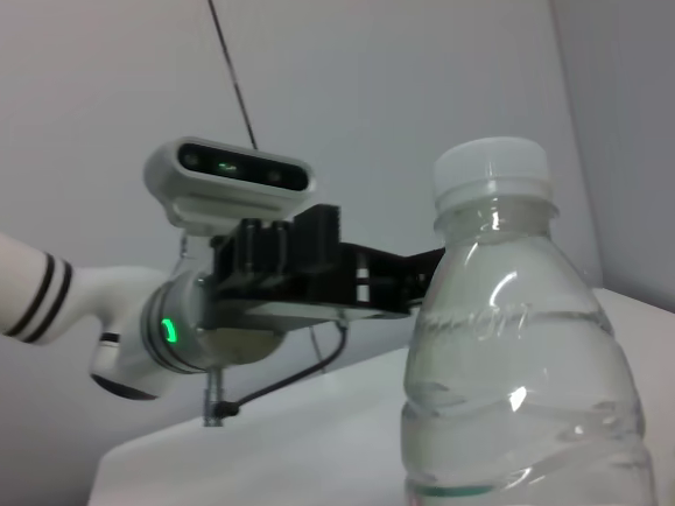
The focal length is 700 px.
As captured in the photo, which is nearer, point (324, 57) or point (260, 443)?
point (260, 443)

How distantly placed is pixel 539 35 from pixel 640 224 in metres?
0.239

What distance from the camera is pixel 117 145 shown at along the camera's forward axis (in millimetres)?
733

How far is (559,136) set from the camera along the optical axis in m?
0.821

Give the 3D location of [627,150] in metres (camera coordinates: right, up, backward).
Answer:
(0.295, 0.104, -0.719)

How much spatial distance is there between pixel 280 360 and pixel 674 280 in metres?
0.429

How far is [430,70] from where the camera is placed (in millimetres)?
778

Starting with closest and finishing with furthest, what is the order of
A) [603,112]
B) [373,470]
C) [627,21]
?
[373,470]
[627,21]
[603,112]

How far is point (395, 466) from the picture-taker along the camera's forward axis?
559 mm

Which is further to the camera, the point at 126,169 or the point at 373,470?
the point at 126,169

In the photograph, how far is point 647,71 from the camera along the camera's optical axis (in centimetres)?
64.7

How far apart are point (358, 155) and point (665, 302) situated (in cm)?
36.1

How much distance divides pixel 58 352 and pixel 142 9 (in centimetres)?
36.0

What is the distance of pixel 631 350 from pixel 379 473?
0.273m

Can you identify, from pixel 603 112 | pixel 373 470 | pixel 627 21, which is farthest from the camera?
pixel 603 112

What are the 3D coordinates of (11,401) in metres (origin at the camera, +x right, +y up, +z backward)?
(-0.337, -0.154, -0.742)

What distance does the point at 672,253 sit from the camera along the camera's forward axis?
2.297ft

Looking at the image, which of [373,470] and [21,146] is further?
[21,146]

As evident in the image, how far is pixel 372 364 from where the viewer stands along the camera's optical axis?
777 mm

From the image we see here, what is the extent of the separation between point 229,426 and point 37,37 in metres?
0.426

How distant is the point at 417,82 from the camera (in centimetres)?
77.8

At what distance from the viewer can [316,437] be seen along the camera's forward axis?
2.105 ft

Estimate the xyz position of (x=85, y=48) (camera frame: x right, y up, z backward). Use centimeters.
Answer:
(-24.9, 20.2, -71.0)
